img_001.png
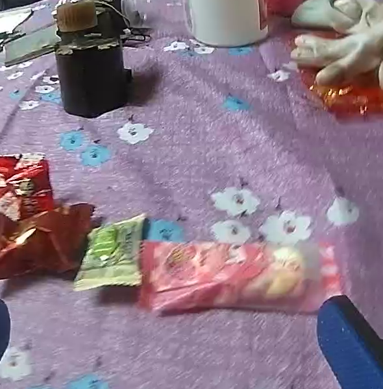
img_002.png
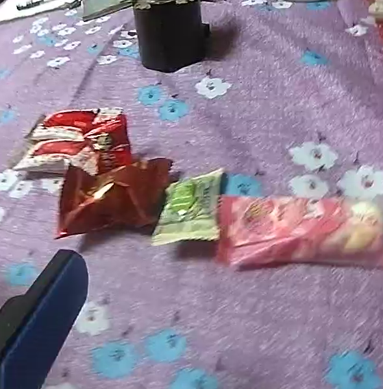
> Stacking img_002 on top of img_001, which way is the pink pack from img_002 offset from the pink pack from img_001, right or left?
Right.
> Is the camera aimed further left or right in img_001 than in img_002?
Right.
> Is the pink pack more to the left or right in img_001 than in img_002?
Left.
